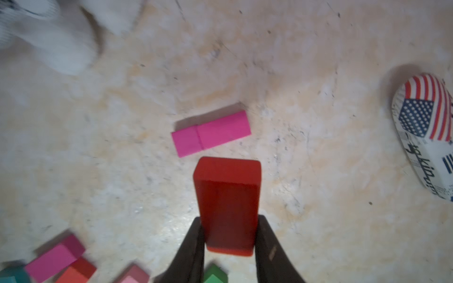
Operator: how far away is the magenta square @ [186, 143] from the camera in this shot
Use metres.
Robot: About 0.19 m.
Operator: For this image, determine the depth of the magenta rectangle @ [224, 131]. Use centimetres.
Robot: About 19 cm.
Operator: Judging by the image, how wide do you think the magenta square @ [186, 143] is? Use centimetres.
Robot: About 3 cm.
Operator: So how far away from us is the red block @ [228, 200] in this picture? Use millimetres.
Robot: About 73 mm.
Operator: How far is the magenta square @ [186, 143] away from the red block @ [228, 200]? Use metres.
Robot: About 0.13 m.
